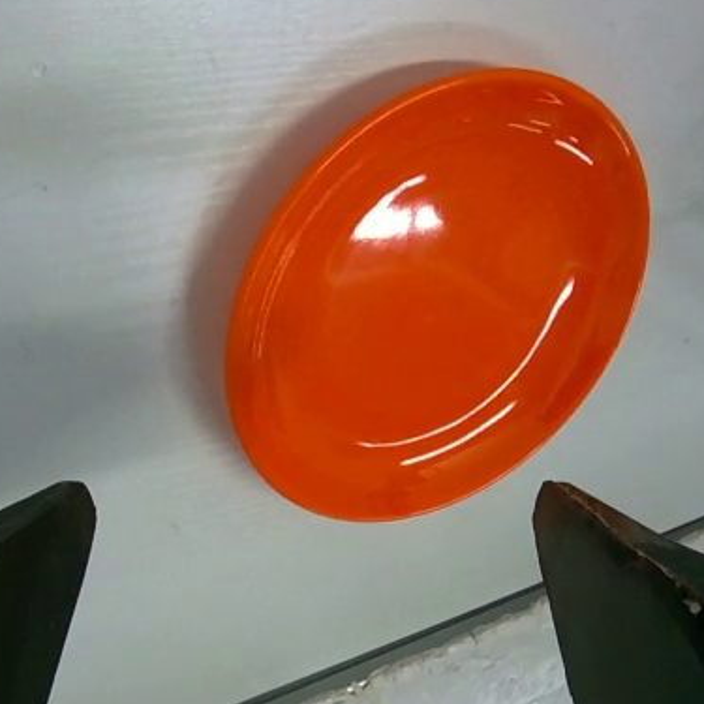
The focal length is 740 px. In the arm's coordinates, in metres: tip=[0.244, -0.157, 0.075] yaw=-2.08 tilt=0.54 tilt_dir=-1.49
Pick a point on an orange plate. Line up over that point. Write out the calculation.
Orange plate: pixel (442, 280)
Where the gripper would land: (197, 341)
Gap right in the image ≈ 0.077 m
Gap up in the image ≈ 0.005 m
Image right, in the arm's axes = (cos(yaw), sin(yaw)) = (cos(-2.08), sin(-2.08)) = (-0.487, -0.873)
Image up, in the arm's axes = (-sin(yaw), cos(yaw)) = (0.873, -0.487)
Move = gap right × image right + gap up × image up = 0.077 × (-0.487, -0.873) + 0.005 × (0.873, -0.487) = (-0.033, -0.070) m
New position = tip + move = (0.244, -0.157) + (-0.033, -0.070) = (0.211, -0.227) m
Length of the move = √((-0.033)² + (-0.070)²) = 0.077 m
Lined up before the move (within 0.02 m)? 0.077 ≥ 0.02, so no
